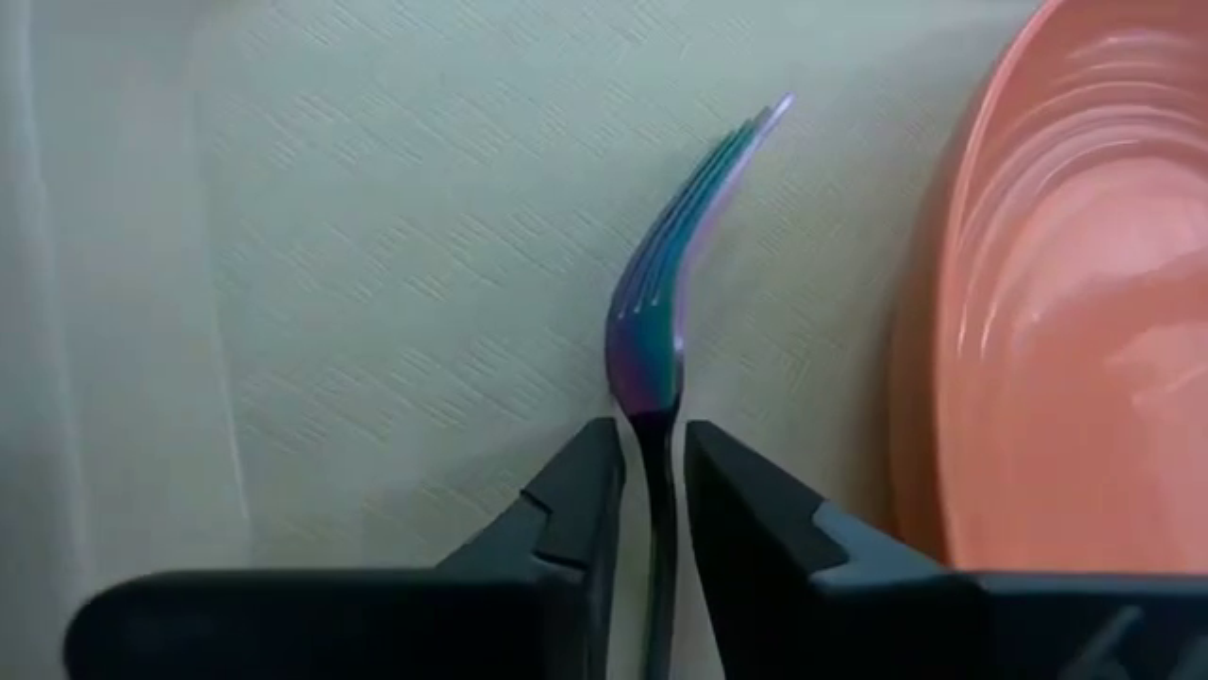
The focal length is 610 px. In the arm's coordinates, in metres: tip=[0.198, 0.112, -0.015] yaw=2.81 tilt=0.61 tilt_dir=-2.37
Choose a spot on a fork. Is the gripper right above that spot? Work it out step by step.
Fork: pixel (650, 350)
Spot straight below the gripper: (664, 452)
Error right in the image ≈ -0.005 m
Error up in the image ≈ 0.017 m
Image right, in the arm's axes = (cos(yaw), sin(yaw)) = (cos(2.81), sin(2.81)) = (-0.946, 0.326)
Image up, in the arm's axes = (-sin(yaw), cos(yaw)) = (-0.326, -0.946)
Move = error right × image right + error up × image up = -0.005 × (-0.946, 0.326) + 0.017 × (-0.326, -0.946) = (-0.001, -0.018) m
Target = tip + move = (0.198, 0.112) + (-0.001, -0.018) = (0.197, 0.094) m
Distance to move = √((-0.001)² + (-0.018)²) = 0.018 m
Lined up (within 0.02 m)? 0.018 < 0.02, so yes
